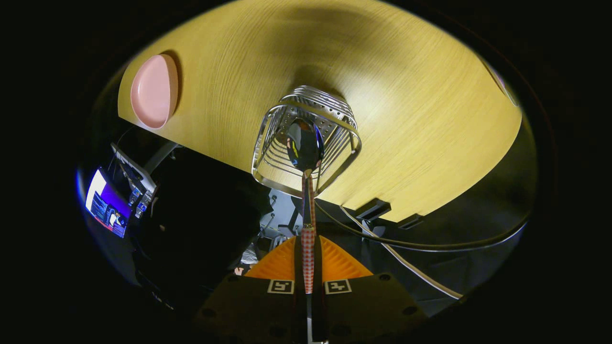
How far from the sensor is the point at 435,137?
6.48 inches

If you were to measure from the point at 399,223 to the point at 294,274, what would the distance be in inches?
15.51

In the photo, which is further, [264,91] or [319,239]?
[264,91]

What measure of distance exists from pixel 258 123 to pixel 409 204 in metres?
0.350

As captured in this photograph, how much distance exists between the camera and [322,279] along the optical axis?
7.3 centimetres

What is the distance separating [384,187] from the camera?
0.265 m

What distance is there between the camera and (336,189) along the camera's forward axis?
291 mm

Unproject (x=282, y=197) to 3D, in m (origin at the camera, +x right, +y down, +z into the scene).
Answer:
(-0.292, 0.244, 1.700)

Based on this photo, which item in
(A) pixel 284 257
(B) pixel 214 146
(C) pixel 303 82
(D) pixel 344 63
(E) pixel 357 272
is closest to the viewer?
(E) pixel 357 272

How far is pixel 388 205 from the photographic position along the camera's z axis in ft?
0.977

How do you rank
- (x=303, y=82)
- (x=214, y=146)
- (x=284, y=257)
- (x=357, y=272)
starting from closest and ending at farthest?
(x=357, y=272) → (x=284, y=257) → (x=303, y=82) → (x=214, y=146)

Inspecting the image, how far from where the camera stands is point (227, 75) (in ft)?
0.472

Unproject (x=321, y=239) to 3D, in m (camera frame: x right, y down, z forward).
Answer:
(0.011, 0.062, 0.130)

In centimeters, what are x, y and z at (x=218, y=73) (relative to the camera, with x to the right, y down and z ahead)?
(-12.6, -16.6, 14.0)

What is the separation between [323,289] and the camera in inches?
2.42

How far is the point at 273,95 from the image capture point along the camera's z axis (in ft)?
0.543

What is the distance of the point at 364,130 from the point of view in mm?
185

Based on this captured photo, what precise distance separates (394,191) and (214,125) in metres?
0.351

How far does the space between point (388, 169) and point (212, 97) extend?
1.004 ft

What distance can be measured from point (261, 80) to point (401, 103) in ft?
0.567

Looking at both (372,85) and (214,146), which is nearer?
(372,85)

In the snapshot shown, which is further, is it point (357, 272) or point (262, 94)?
point (262, 94)

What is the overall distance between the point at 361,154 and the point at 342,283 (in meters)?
0.194
